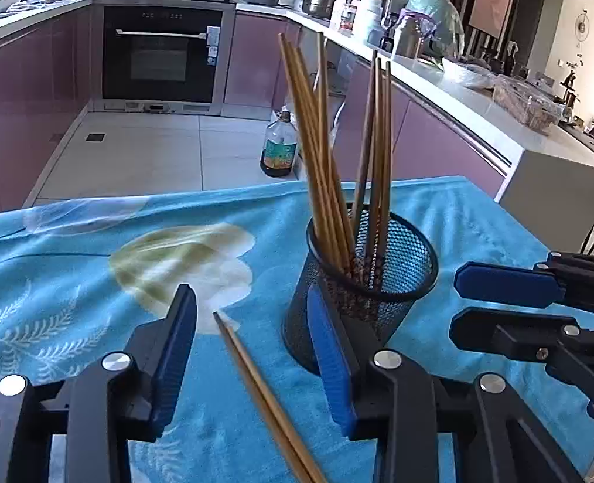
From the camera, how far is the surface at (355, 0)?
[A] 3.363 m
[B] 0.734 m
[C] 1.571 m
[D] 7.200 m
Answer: [C] 1.571 m
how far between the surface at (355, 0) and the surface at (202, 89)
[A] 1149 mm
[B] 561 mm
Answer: [A] 1149 mm
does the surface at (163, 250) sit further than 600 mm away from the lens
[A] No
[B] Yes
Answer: [A] No
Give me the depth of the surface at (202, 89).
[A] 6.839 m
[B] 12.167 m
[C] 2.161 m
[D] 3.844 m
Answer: [C] 2.161 m
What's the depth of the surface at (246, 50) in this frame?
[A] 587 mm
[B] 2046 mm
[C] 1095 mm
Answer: [B] 2046 mm
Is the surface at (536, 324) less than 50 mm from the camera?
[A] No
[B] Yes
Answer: [A] No
